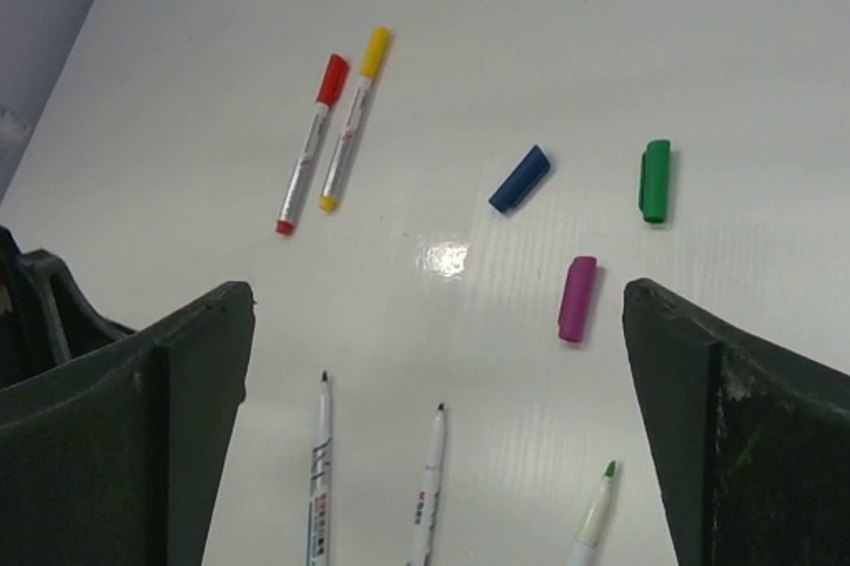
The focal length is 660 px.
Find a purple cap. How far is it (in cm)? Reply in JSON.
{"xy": [578, 298], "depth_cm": 31.7}
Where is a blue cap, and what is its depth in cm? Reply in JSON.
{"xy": [519, 178], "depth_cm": 36.1}
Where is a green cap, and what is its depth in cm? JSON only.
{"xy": [656, 180], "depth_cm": 32.0}
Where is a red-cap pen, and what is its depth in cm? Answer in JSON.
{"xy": [310, 147], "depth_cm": 46.4}
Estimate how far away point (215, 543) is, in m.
0.376
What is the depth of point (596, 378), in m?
0.305
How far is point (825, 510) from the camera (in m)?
0.071
